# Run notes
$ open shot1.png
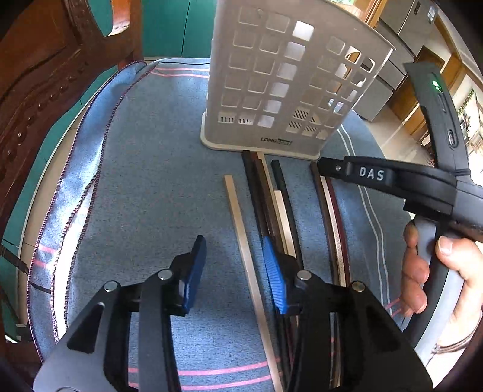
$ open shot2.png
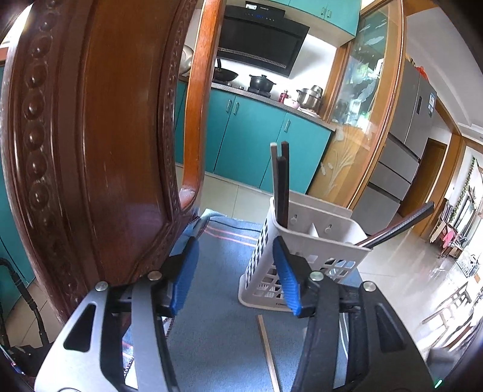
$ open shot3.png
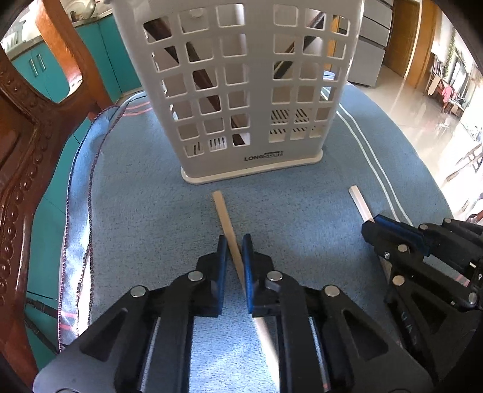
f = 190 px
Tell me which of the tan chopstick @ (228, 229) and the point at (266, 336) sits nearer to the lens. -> point at (266, 336)
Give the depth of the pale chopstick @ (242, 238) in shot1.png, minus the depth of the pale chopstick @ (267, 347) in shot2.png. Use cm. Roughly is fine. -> -5
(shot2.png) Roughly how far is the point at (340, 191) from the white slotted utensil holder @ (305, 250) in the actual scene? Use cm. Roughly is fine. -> 110
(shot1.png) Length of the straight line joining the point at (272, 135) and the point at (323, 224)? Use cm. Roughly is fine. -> 10
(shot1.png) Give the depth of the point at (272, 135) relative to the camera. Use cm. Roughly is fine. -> 17
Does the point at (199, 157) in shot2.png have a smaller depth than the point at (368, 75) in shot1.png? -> no
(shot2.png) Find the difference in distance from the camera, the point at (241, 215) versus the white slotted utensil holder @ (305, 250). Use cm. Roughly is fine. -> 108
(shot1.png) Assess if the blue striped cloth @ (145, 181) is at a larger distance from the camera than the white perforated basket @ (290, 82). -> yes
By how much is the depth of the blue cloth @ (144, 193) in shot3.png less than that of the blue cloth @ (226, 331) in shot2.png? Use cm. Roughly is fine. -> 5
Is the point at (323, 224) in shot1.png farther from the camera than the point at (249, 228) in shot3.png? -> yes
